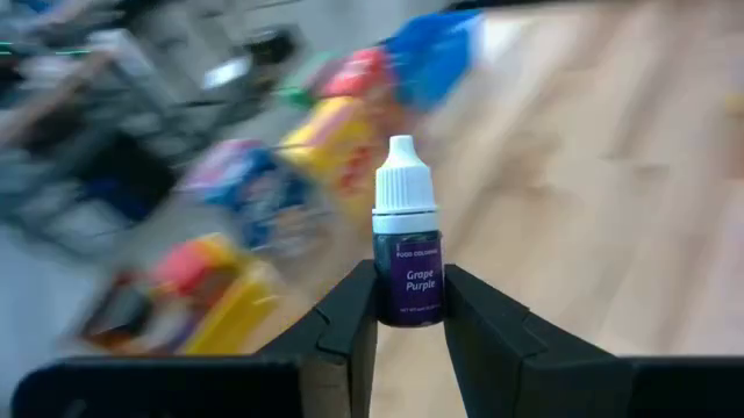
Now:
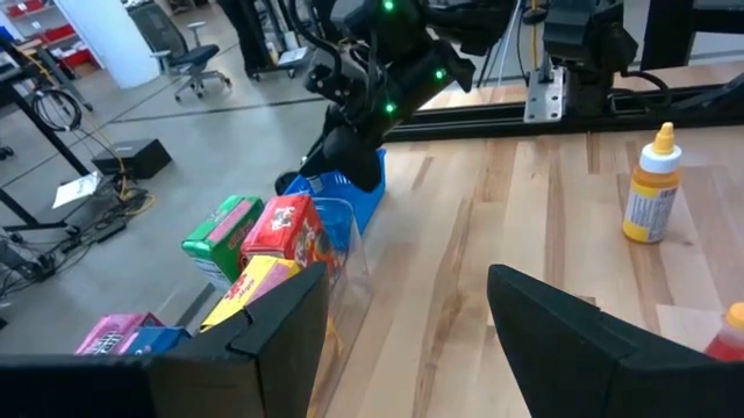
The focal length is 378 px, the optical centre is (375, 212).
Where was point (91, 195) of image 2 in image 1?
[245, 76]
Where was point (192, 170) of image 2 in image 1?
[324, 53]
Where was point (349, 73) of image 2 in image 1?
out of view
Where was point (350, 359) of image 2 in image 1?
hidden
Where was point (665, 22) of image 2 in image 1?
out of view
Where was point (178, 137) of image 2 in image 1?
[313, 20]
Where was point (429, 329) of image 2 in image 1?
[482, 183]
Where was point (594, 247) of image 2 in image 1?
[687, 119]
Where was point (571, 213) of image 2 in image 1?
[676, 82]
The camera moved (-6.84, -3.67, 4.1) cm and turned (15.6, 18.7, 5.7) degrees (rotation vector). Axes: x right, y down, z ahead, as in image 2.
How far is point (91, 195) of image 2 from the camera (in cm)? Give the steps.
Same point in image 1: (245, 76)
Lens distortion: small
Without the rotation = (245, 76) rotated by (-15.6, -18.7, -5.7) degrees = (86, 192)
Parallax in x = 86 − 91 = -5 px, too small to triangulate
Depth ≈ 284.1 cm
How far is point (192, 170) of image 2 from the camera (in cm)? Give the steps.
Same point in image 1: (324, 53)
Lens distortion: small
Without the rotation = (324, 53) rotated by (-15.6, -18.7, -5.7) degrees = (185, 167)
Parallax in x = 185 − 192 = -7 px, too small to triangulate
Depth ≈ 293.5 cm
